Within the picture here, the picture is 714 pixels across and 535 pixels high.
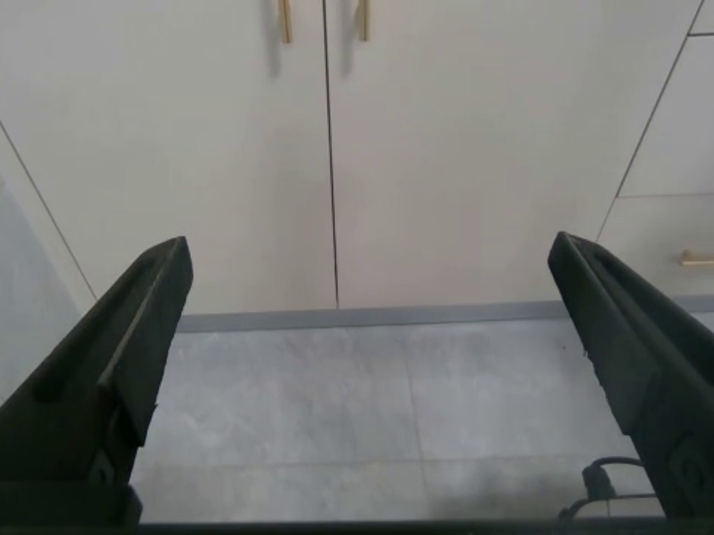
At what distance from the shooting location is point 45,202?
66.8cm

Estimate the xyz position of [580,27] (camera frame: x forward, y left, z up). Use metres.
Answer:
(0.559, -0.254, 0.273)

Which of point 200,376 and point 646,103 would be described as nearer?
point 646,103

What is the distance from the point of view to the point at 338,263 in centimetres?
80.0

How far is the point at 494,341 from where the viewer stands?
966 millimetres

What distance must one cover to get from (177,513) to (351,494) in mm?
273

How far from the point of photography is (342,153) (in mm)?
654

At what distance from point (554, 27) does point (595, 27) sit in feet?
0.160

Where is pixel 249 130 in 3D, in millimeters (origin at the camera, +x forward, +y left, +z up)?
(619, 138, 177)

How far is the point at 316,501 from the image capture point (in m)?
0.753

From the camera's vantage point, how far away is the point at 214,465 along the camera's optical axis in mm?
791

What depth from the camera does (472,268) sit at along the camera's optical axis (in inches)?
32.71

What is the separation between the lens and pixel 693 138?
681 millimetres

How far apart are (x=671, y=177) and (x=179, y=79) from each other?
695mm

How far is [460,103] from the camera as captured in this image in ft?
2.014

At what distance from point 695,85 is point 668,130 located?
0.061 m

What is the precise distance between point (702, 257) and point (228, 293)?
82.7 centimetres

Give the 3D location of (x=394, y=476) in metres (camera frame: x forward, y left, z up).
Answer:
(0.784, -0.061, -0.339)

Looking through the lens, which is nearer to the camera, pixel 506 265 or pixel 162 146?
pixel 162 146

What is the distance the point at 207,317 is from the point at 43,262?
305 mm

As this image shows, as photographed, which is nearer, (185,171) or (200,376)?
(185,171)
